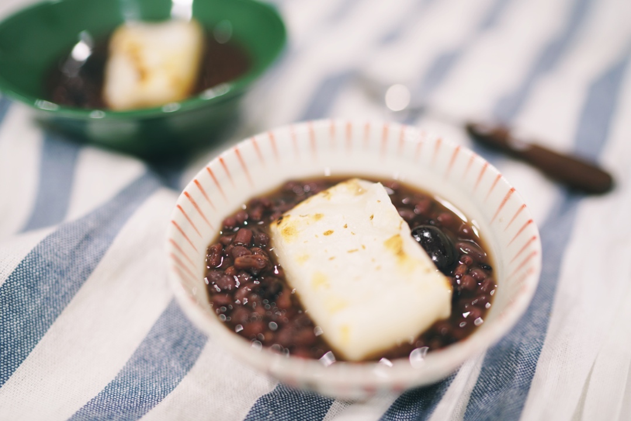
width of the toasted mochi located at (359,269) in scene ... 4.0 cm
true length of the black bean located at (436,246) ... 1.8 cm
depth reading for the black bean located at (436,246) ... 21.3 cm
